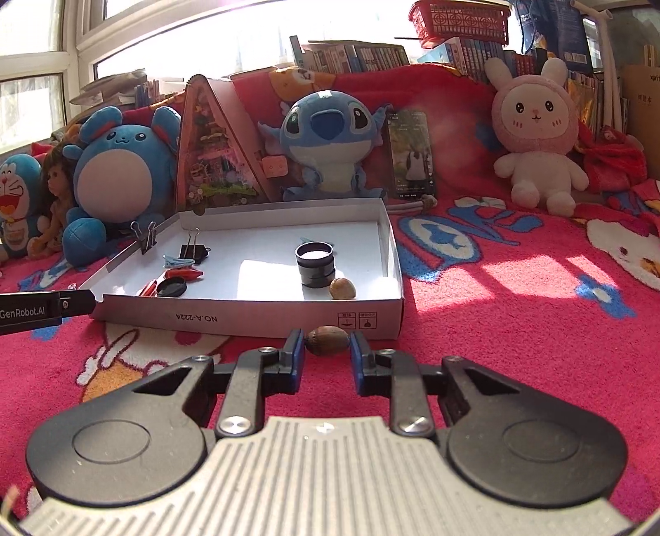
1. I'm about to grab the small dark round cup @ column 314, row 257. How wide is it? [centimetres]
3.1 cm.
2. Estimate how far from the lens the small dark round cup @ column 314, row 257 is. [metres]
0.268 m.
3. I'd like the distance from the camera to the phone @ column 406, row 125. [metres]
0.484 m.
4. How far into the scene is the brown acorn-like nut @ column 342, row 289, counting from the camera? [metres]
0.248 m.
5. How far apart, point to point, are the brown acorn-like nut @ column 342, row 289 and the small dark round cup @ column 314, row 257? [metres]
0.040 m.
